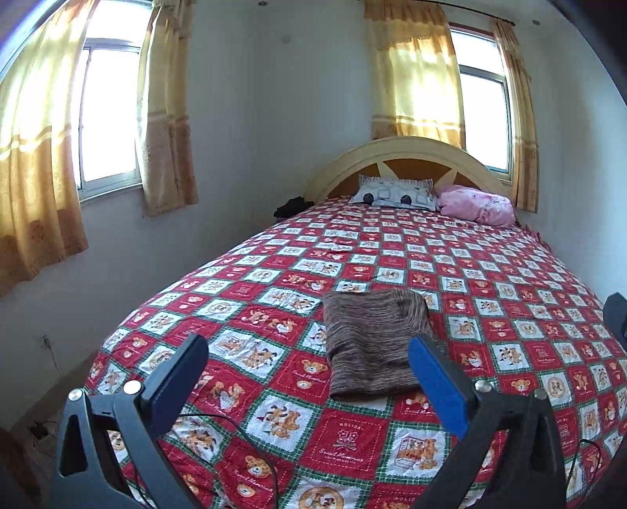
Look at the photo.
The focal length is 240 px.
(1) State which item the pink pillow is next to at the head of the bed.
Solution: The pink pillow is next to a white and grey patterned pillow.
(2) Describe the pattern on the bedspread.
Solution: Patchwork squares with teddy bears
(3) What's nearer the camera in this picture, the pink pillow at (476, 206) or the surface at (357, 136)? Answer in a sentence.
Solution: Of the pink pillow at (476, 206) and the surface at (357, 136), the one in front from the camera's view is the pink pillow at (476, 206).
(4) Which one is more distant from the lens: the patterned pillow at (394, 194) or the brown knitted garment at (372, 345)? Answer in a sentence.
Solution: In this photo, of the patterned pillow at (394, 194) and the brown knitted garment at (372, 345), the more distant one is the patterned pillow.
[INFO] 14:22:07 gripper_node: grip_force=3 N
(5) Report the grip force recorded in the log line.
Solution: The recorded grip force is 3 N.
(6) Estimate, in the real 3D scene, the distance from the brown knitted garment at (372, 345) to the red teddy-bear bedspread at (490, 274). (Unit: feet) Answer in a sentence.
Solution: The actual distance between the brown knitted garment at (372, 345) and the red teddy-bear bedspread at (490, 274) is close to 1.9 ft.
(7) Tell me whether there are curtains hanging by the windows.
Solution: Yes, curtains hang by the windows.
